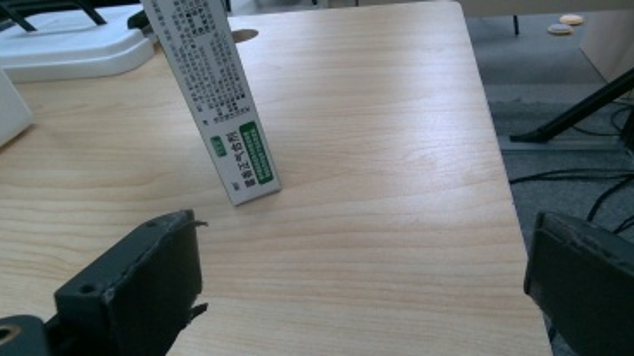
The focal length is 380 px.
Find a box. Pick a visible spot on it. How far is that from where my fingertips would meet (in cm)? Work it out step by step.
Where the fingertips would meet: at (361, 227), depth: about 11.2 cm
Box: at (188, 21), depth: about 14.2 cm
Ahead = object depth - fingertip depth = 14.2 - 11.2 = 3.0 cm
Right of the fingertips: about -6.3 cm
Down from the fingertips: about -7.7 cm
Distance = sqrt(ahead^2 + right^2 + down^2) = sqrt(3.0^2 + (-6.3)^2 + (-7.7)^2) = 10.4 cm
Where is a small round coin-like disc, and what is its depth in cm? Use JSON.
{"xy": [559, 30], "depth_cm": 189.5}
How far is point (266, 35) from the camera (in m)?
0.420
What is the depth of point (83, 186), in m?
0.232
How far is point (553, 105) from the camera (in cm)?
139.9
